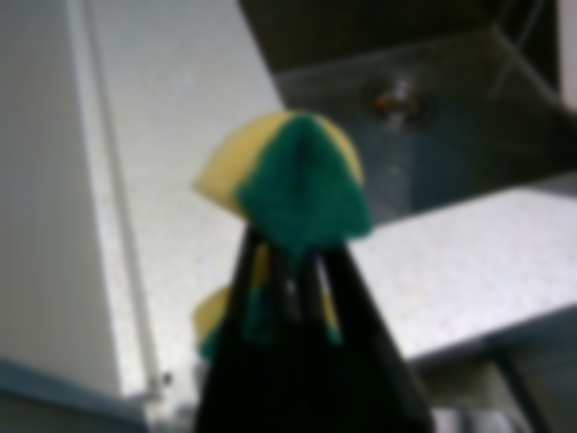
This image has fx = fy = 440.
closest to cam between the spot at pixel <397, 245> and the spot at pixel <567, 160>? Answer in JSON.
{"result": "spot at pixel <397, 245>"}
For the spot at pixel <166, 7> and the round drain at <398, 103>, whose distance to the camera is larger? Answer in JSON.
{"result": "round drain at <398, 103>"}
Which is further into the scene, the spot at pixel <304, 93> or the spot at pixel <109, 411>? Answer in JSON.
{"result": "spot at pixel <304, 93>"}
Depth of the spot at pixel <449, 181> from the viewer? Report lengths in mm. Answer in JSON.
{"result_mm": 651}
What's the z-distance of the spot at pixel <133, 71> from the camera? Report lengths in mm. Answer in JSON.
{"result_mm": 424}
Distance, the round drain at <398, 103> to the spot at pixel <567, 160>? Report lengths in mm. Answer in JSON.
{"result_mm": 260}
